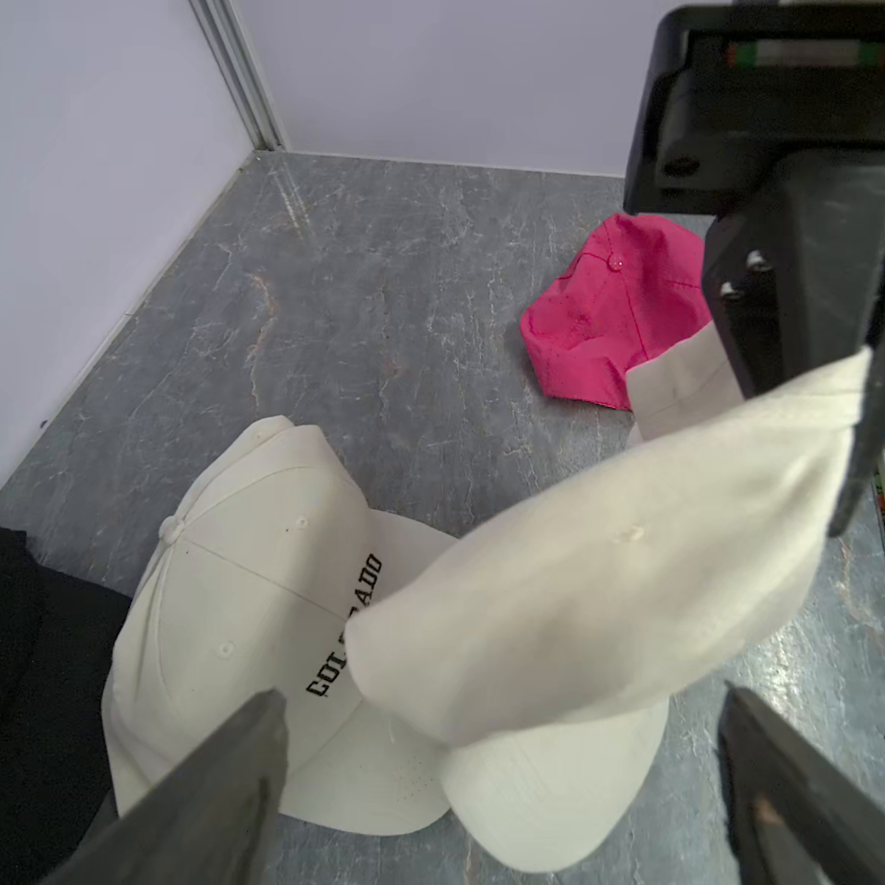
Q: side-to-side offset of the lettered cream cap near column 239, row 605 from fingertips
Tell me briefly.
A: Around 13 cm to the left.
Q: distance camera the lettered cream cap near column 239, row 605
Answer in a sentence.
A: It's about 25 cm away.
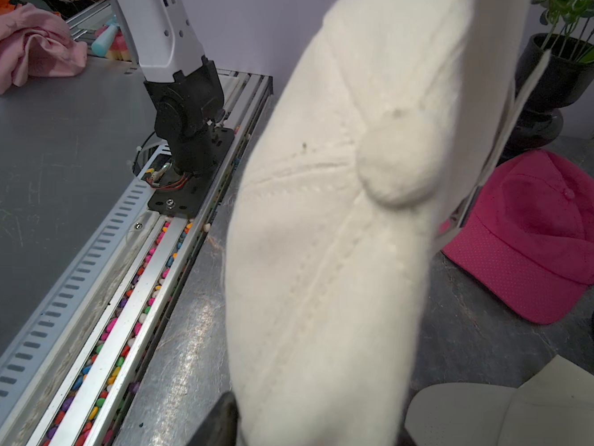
Q: distance camera the crown near column 331, row 258
Answer in a sentence.
A: It's about 6 cm away.
